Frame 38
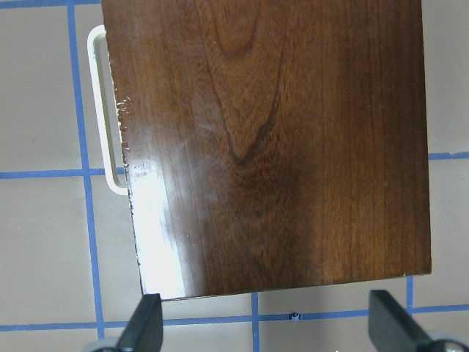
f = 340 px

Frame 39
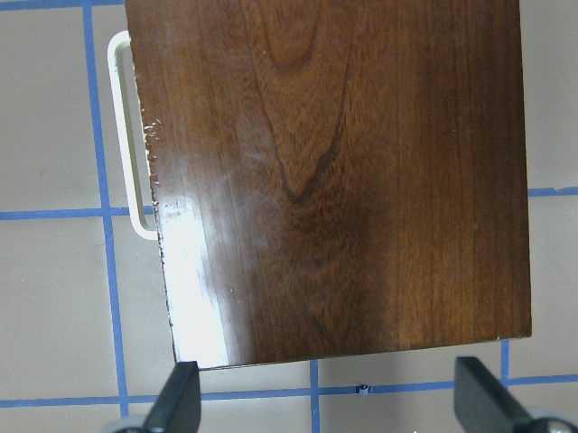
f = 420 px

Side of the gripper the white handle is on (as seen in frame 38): left
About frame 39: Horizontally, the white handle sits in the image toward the left.
